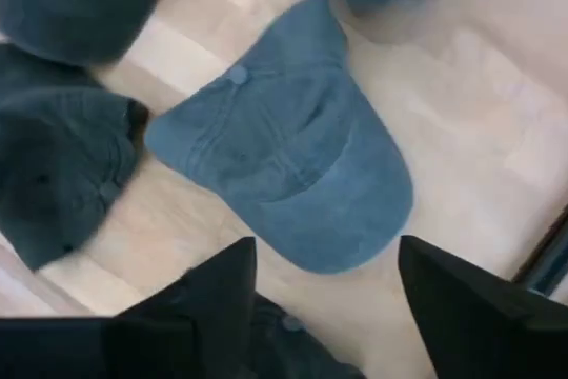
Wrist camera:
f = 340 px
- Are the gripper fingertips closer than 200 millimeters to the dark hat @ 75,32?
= Nope.
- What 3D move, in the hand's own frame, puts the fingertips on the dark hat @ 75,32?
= Left by 208 millimeters / up by 85 millimeters / forward by 238 millimeters.
